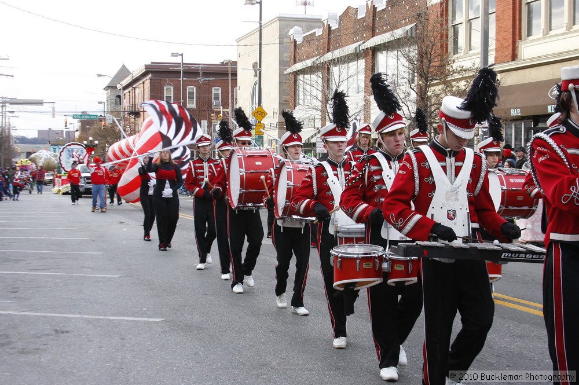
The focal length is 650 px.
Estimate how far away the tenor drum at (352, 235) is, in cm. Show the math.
Opposite edges: (336, 233), (365, 233)
Actual size ≈ 25.4 cm
Size in pixels = 365 - 336 = 29 px
Depth = focal length * actual size / size in pixels = 650 * 25.4 / 29 = 569.3 cm
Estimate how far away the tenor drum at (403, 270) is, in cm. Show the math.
Opposite edges: (382, 268), (419, 268)
Actual size ≈ 26.9 cm
Size in pixels = 419 - 382 = 37 px
Depth = focal length * actual size / size in pixels = 650 * 26.9 / 37 = 472.6 cm
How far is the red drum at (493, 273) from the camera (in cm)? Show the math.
Opposite edges: (491, 261), (491, 282)
Actual size ≈ 15.6 cm
Size in pixels = 282 - 261 = 21 px
Depth = focal length * actual size / size in pixels = 650 * 15.6 / 21 = 482.9 cm
